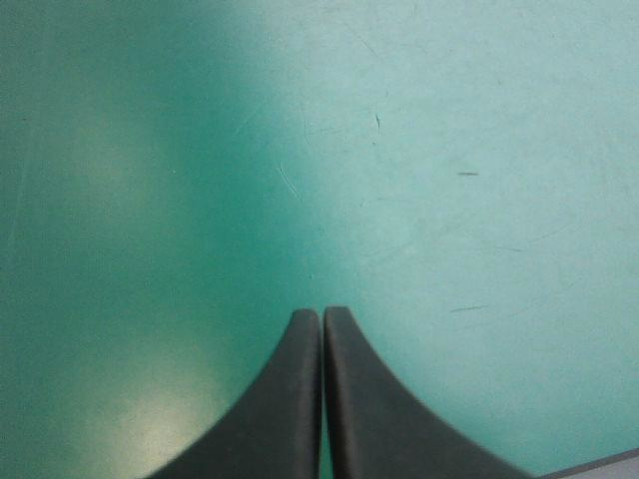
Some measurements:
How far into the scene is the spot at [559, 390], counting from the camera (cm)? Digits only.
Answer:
19.0
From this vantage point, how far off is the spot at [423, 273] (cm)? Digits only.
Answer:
20.7
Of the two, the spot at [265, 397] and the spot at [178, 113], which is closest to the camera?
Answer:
spot at [265, 397]
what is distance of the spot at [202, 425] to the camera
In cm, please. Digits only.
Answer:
20.7
